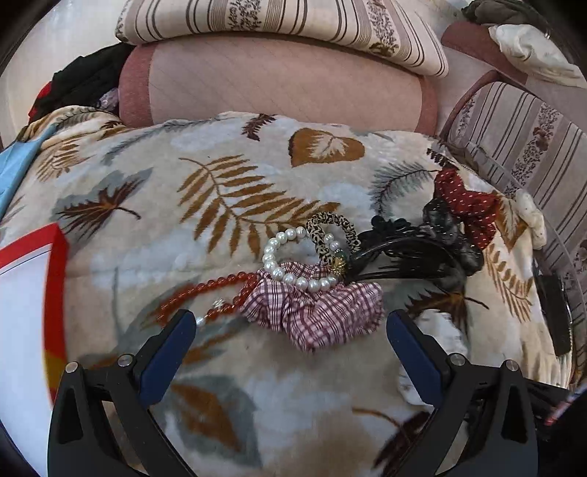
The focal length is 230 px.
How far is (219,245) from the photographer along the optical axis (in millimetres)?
178

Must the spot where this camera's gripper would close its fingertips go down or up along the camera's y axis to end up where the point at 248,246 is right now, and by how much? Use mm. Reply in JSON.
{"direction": "up", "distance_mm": 34}

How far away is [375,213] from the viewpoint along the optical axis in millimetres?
238

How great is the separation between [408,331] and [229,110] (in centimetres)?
45.5

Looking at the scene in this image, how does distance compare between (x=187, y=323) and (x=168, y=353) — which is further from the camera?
(x=187, y=323)

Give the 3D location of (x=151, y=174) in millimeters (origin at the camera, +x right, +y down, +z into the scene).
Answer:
(-165, -83, 218)

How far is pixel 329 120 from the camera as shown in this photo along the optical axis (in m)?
0.43

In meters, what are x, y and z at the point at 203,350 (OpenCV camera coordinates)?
(-0.057, 0.068, 0.127)

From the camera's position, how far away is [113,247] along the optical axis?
15.2 centimetres

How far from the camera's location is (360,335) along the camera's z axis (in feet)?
0.50

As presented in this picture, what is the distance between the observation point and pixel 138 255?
0.15 meters

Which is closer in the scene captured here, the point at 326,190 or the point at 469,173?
the point at 326,190

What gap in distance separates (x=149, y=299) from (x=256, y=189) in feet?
0.48

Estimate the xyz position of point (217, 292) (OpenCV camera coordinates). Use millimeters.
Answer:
(-53, 34, 154)

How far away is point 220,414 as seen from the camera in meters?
0.10

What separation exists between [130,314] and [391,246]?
7.92 inches

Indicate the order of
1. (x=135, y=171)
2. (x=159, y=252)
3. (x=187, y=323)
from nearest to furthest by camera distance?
1. (x=187, y=323)
2. (x=159, y=252)
3. (x=135, y=171)

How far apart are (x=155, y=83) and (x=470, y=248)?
0.56 metres

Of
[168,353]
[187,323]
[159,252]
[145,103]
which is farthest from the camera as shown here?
[145,103]

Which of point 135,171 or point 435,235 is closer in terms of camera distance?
point 435,235

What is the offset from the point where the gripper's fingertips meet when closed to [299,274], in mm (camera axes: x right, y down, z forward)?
(6, -14, 31)

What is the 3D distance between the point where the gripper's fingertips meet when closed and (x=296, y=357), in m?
0.04

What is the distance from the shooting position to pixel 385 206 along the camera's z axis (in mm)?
249

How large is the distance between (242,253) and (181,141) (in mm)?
221

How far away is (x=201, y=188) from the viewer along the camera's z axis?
0.22m

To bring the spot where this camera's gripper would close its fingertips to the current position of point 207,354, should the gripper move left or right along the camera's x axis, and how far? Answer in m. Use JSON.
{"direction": "left", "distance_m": 0.054}

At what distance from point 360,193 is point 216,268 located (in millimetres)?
184
